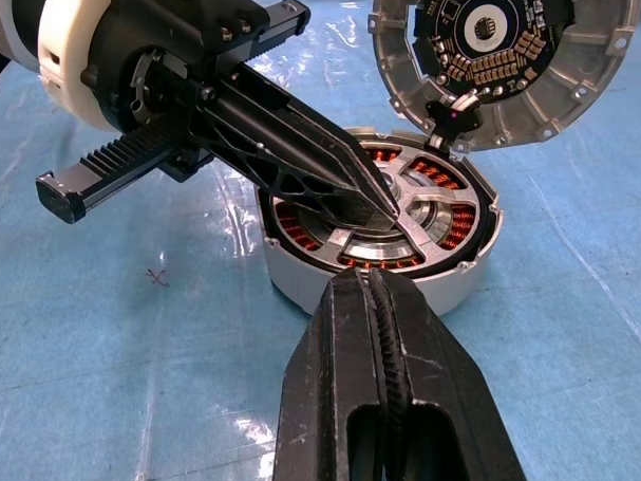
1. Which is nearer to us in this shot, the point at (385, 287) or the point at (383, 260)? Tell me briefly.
The point at (385, 287) is closest.
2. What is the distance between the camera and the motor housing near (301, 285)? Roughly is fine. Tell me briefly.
I'd estimate 6 inches.
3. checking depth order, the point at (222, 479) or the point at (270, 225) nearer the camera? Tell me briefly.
Should be the point at (222, 479).
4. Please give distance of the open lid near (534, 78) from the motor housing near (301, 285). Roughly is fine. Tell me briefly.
That's roughly 4 inches.
